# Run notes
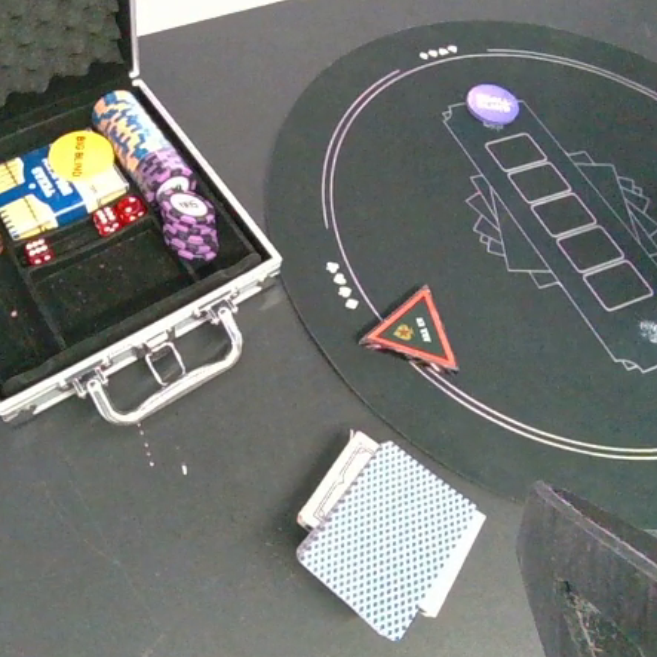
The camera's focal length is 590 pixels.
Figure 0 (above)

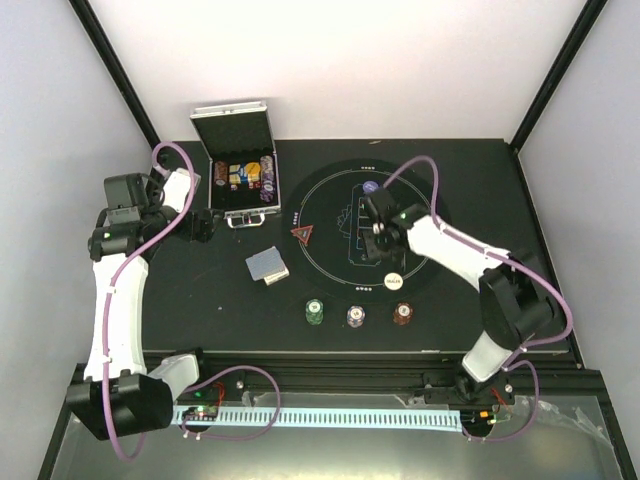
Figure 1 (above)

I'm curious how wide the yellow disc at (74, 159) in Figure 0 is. 4.6 cm
